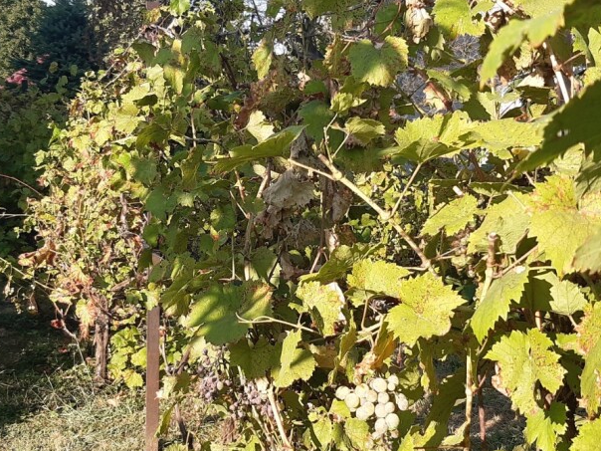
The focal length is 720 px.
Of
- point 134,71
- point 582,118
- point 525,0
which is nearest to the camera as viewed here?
point 582,118

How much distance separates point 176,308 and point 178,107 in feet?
1.78

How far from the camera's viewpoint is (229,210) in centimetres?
201

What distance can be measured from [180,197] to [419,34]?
2.70 ft

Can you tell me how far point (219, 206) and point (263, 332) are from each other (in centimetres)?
57

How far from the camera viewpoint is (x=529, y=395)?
1.10 metres

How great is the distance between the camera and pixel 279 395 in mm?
1720

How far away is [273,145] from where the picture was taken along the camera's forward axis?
4.29 ft

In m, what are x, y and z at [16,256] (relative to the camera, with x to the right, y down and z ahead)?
(-3.05, 0.33, 7.69)

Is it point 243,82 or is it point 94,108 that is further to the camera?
point 94,108

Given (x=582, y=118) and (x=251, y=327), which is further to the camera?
(x=251, y=327)

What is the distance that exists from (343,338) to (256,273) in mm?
431

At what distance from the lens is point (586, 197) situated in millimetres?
992

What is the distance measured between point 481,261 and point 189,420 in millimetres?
3342

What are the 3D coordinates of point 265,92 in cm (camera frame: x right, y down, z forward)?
(-9, -32, 175)

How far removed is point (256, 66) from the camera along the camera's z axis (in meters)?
1.72

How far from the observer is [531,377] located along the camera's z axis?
1.09 m

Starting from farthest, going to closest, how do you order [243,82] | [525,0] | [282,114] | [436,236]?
[243,82]
[282,114]
[436,236]
[525,0]

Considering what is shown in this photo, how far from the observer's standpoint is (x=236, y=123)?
6.13 feet

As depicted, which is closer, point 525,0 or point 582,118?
point 582,118

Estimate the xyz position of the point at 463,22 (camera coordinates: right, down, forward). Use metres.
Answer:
(0.30, -0.37, 1.34)

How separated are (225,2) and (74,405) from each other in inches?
123

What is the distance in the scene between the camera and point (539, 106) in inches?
58.8
